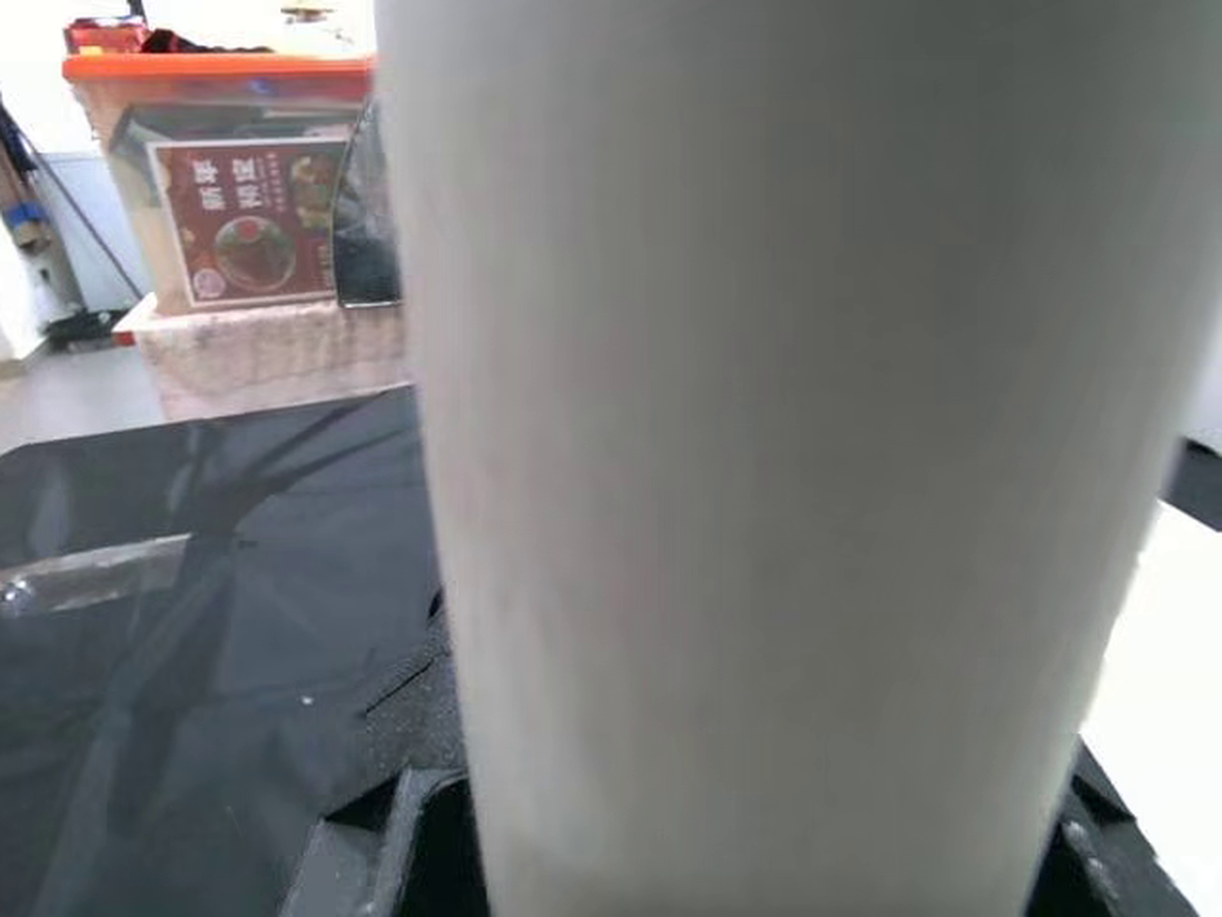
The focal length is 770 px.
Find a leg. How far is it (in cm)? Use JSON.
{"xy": [764, 440], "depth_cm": 4.6}
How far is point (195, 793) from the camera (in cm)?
27.9
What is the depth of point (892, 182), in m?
0.041
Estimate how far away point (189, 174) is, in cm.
79.7
